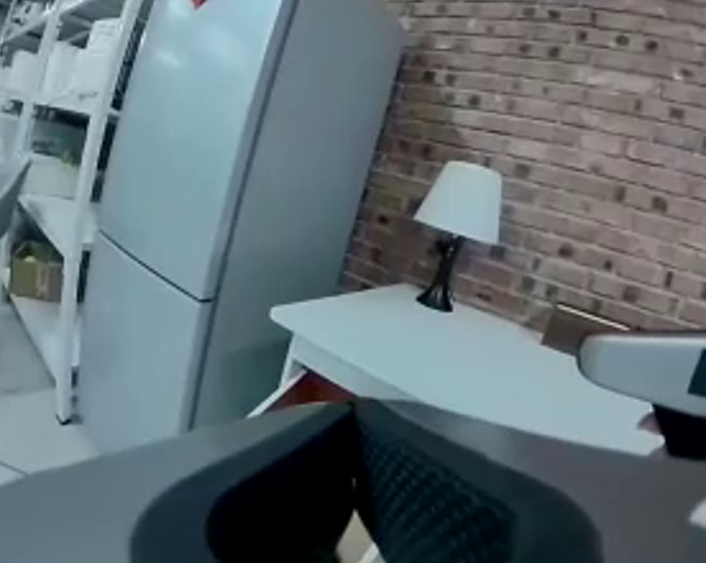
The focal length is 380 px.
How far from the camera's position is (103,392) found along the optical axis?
3.292ft

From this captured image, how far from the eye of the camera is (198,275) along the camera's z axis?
0.741 m

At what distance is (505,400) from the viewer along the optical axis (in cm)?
57.4

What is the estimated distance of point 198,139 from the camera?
0.722 metres

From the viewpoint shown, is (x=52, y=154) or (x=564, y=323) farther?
(x=52, y=154)

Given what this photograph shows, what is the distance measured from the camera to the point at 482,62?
99.9cm

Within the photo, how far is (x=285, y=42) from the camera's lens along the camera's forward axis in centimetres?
66.2

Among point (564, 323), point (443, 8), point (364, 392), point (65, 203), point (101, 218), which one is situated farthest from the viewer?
point (65, 203)

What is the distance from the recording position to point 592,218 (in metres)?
0.900

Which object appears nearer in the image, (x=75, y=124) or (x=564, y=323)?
(x=564, y=323)

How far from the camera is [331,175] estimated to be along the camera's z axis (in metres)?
0.972

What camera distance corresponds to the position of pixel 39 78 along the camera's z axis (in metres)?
1.310

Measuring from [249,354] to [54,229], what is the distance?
0.799 metres

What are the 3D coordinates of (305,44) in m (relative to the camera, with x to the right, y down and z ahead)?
(-0.102, -0.493, 0.710)

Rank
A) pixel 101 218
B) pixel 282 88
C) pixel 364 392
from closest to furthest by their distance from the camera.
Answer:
pixel 364 392, pixel 282 88, pixel 101 218

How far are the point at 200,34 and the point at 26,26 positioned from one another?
6.965 feet

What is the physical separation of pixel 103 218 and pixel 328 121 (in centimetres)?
65.8

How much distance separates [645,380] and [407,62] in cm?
123.9

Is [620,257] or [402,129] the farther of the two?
[402,129]

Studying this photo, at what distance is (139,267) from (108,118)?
0.450 meters

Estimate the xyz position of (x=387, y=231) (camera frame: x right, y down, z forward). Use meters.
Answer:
(0.108, -0.155, 1.199)

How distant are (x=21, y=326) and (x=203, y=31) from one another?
1.603m

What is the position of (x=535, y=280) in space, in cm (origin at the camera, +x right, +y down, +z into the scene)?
(49.1, 0.6, 98.7)
